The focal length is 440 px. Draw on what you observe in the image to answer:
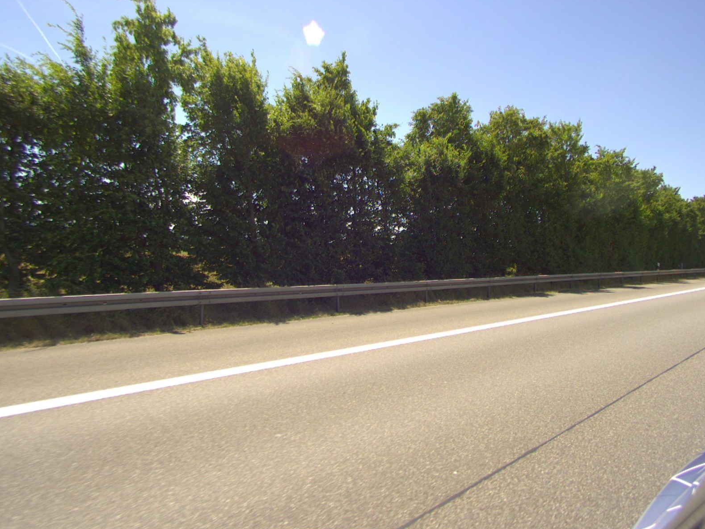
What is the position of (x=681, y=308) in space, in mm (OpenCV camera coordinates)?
(9627, 1248, 13566)

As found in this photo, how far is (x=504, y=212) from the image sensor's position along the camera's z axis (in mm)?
23950

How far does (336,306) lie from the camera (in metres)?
14.7

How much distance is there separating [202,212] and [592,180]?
27635mm

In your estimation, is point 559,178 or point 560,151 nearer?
point 559,178

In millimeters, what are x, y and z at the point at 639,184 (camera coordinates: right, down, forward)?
(21718, -5891, 34819)

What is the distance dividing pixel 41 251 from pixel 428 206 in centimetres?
1378

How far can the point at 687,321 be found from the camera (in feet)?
35.3

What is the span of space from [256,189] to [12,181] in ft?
20.4

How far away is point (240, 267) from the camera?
1327 cm

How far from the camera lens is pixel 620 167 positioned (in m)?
37.5

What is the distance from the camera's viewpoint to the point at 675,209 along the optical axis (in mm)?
45633

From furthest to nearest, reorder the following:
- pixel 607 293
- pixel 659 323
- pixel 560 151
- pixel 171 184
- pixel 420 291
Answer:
pixel 560 151 → pixel 607 293 → pixel 420 291 → pixel 171 184 → pixel 659 323

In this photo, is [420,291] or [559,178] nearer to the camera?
[420,291]

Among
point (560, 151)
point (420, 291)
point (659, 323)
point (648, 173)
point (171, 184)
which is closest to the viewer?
point (659, 323)

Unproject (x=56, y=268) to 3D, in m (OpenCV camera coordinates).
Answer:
(-7.35, 0.10, 10.67)

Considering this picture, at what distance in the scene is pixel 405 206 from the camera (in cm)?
1853

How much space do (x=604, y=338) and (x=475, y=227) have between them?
12522 millimetres

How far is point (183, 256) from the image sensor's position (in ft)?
40.2

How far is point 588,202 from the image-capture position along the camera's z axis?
30.1 metres

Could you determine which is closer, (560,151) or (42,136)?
(42,136)

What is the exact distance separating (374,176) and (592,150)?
22971 mm

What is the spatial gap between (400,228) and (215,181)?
765 centimetres
